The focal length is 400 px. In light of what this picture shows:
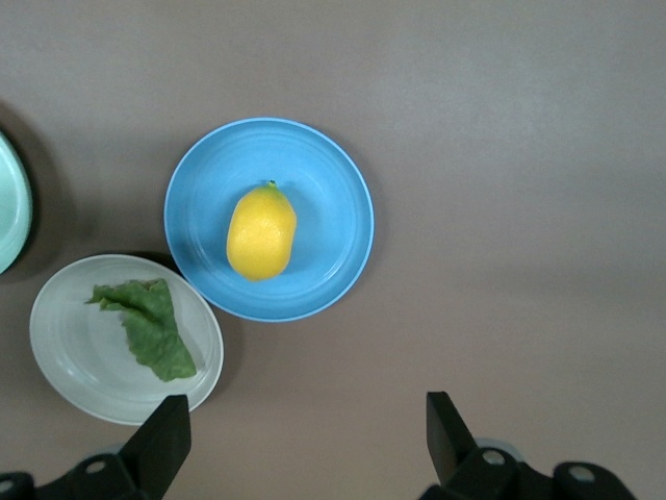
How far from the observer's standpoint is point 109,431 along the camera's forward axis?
0.477m

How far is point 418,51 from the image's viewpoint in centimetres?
36.3

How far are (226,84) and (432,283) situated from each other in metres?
0.283

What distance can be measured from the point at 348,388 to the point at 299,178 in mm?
244

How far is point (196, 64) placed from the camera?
0.364m

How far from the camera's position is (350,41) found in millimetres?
360

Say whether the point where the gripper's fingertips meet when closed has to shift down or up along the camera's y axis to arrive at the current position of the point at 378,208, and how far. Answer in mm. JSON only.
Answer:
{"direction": "up", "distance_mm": 103}

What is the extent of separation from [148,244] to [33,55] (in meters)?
0.194

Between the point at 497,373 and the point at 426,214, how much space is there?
0.683 feet

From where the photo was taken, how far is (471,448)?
0.113m

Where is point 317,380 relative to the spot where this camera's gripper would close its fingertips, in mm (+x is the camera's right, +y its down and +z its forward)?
(-9, 87, 296)

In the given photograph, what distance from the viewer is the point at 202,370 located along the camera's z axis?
43.1cm

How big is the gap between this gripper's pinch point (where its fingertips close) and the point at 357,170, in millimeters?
244

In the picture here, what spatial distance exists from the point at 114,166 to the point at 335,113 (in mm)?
220

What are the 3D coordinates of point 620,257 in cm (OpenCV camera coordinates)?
(30.1, 0.6, 42.1)

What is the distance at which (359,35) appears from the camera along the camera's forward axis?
14.13 inches

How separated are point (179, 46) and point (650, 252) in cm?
51.1

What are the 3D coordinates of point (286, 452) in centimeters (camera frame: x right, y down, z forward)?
(-5.9, 24.4, 48.8)

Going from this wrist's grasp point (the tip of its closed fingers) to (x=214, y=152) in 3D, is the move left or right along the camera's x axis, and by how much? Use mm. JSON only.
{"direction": "left", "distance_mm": 101}

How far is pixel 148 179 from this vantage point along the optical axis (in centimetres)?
39.3

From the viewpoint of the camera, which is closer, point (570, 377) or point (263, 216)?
point (263, 216)

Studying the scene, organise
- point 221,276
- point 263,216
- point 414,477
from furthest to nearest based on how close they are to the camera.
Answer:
point 414,477 → point 221,276 → point 263,216

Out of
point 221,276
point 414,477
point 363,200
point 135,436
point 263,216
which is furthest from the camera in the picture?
point 414,477

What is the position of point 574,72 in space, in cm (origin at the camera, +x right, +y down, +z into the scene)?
(22.2, -16.6, 36.9)

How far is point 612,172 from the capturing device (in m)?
0.395

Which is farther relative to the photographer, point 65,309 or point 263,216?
point 65,309
